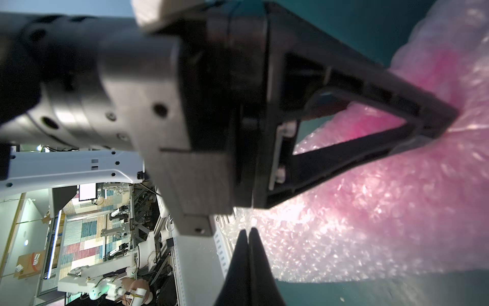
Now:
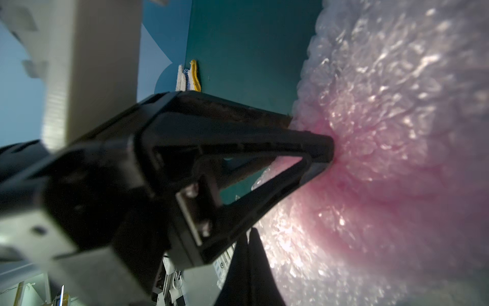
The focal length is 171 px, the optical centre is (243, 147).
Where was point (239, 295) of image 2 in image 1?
on the gripper
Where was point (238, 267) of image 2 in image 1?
on the gripper
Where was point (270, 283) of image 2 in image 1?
on the gripper
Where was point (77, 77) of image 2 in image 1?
out of view
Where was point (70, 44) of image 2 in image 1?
out of view
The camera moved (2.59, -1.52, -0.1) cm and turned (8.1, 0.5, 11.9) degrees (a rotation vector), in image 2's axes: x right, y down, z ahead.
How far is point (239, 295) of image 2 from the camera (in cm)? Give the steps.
In image 1: it moves with the camera, so can't triangulate
Depth ≈ 6.0 cm
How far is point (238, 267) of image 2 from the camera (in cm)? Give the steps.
In image 1: it moves with the camera, so can't triangulate
Depth ≈ 7.1 cm
